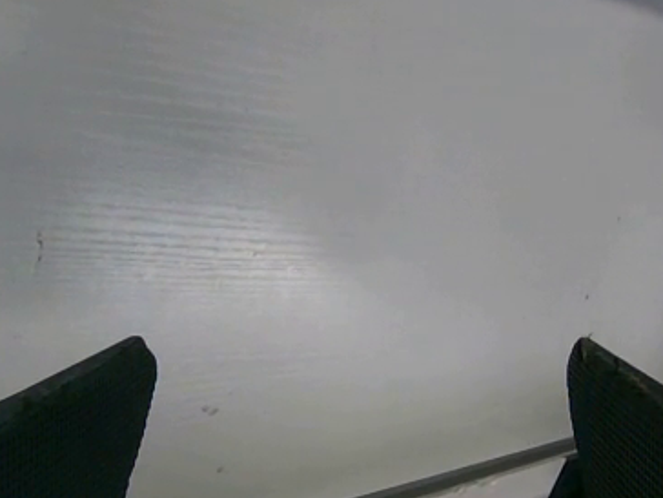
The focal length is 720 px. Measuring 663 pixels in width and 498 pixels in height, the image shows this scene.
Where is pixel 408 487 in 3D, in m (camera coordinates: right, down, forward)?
(0.052, 0.159, 0.470)

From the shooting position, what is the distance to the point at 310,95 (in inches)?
11.80

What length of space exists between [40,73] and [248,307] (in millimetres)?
134

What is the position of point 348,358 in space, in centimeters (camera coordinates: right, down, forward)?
(1.0, 5.9, 38.3)

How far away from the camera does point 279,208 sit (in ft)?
1.035

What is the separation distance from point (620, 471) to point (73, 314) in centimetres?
22.5

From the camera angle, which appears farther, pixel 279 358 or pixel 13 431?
pixel 279 358

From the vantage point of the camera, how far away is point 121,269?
28.4 cm

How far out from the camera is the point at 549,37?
0.367m

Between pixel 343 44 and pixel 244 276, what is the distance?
0.108 m

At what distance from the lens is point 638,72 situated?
0.424 m

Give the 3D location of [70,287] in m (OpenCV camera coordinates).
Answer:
(-0.098, 0.014, 0.275)

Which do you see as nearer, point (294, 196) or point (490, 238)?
point (294, 196)

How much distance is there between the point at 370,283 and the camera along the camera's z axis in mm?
368

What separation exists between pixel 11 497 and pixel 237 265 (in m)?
0.222

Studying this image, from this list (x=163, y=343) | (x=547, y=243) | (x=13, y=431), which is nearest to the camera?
(x=13, y=431)

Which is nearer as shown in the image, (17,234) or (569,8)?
(17,234)

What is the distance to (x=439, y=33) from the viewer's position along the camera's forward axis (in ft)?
1.065

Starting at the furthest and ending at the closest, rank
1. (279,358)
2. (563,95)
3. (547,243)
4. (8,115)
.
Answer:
1. (547,243)
2. (563,95)
3. (279,358)
4. (8,115)

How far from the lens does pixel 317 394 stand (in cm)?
38.1

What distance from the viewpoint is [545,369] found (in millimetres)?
510

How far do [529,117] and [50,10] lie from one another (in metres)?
0.247

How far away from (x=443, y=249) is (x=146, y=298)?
16.6cm
